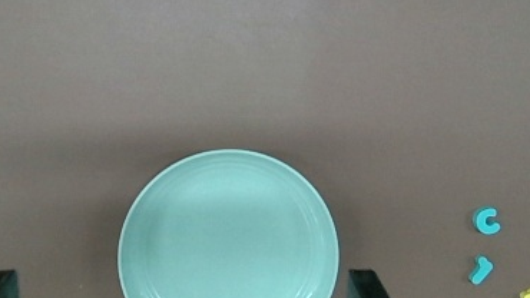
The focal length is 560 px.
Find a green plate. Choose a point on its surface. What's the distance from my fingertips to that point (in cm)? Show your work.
Where the fingertips would meet: at (184, 282), depth ≈ 16.4 cm
Green plate: at (229, 245), depth ≈ 51.7 cm
Ahead = object depth - fingertip depth = 51.7 - 16.4 = 35.3 cm
Right of the fingertips ≈ 2.0 cm
Down from the fingertips ≈ 9.9 cm
Distance = sqrt(ahead^2 + right^2 + down^2) = sqrt(35.3^2 + 2.0^2 + 9.9^2) = 36.7 cm
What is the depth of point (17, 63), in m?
0.51
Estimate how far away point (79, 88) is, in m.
0.51
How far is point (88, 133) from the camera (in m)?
0.52
